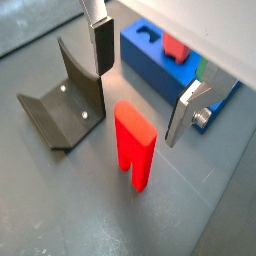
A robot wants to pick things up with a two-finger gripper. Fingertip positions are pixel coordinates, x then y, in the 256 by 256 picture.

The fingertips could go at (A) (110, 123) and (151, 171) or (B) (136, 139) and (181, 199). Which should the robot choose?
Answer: A

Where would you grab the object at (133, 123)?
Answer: [[109, 117], [160, 172]]

